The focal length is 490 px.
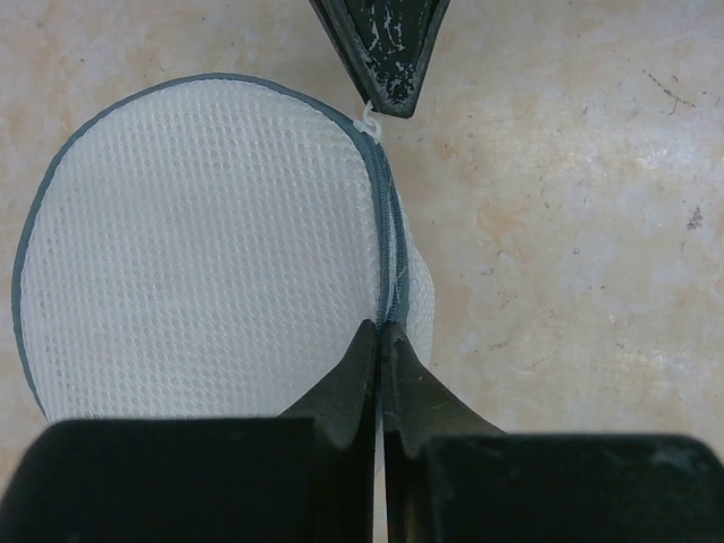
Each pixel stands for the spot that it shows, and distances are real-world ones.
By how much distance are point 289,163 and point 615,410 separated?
0.20 metres

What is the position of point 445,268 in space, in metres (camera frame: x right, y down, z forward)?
(0.045, -0.002, 0.265)

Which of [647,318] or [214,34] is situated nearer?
[647,318]

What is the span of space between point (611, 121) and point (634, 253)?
2.80 inches

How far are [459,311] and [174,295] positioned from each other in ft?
0.48

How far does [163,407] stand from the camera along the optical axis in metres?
0.18

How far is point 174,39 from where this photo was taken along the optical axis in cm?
32.0

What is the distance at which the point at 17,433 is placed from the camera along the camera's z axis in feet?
1.05

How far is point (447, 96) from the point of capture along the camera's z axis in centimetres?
27.3

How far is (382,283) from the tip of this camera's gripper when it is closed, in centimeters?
1.6

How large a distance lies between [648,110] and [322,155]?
19.1cm

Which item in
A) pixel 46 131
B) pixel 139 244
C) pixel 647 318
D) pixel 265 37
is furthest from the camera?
pixel 46 131

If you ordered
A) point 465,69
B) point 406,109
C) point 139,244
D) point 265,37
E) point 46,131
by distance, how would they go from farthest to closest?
point 46,131 → point 265,37 → point 465,69 → point 139,244 → point 406,109

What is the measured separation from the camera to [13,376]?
0.33 m

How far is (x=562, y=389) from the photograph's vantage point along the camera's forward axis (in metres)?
0.24

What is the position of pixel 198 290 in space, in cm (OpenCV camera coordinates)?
(-5.7, 0.6, 17.2)

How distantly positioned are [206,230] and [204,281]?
0.02m

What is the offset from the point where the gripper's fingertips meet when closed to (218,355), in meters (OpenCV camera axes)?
(-0.056, 0.010, 0.022)

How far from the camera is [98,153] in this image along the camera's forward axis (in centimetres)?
17.9

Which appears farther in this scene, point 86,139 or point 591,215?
point 591,215

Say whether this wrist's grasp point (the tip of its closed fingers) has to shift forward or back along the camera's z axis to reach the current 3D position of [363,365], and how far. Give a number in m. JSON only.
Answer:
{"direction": "back", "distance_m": 0.042}

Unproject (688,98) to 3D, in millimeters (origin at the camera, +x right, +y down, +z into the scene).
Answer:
(169, -89, 243)

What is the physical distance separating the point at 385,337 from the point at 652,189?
19.2 cm

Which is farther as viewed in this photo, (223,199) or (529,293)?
(529,293)

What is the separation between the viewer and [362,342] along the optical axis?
0.407 ft

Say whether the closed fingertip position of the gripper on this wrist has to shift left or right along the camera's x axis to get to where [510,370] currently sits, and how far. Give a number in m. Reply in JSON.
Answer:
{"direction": "right", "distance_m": 0.071}

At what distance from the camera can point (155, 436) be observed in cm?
3.4
